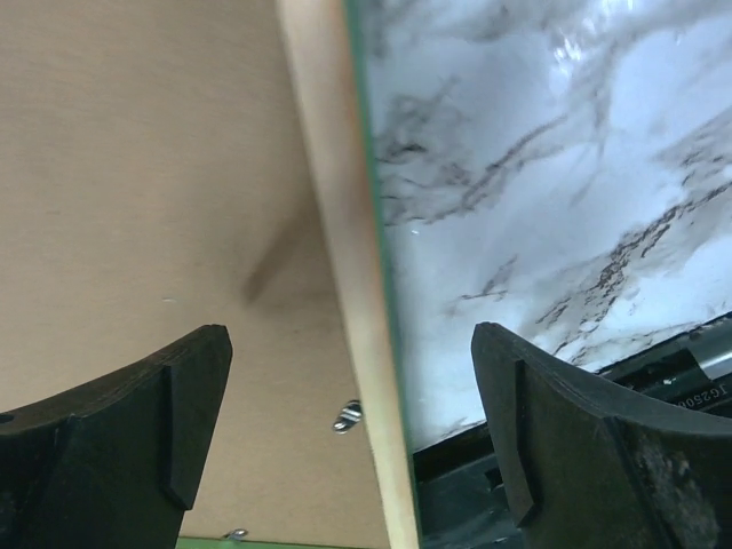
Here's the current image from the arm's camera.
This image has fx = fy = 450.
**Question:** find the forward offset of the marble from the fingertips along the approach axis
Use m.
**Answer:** 0.036

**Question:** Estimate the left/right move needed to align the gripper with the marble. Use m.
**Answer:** 0.061 to the right

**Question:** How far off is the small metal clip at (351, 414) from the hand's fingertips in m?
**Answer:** 0.072

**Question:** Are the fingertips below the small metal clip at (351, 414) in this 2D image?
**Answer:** no

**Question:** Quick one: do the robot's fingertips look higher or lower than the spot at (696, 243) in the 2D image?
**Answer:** lower

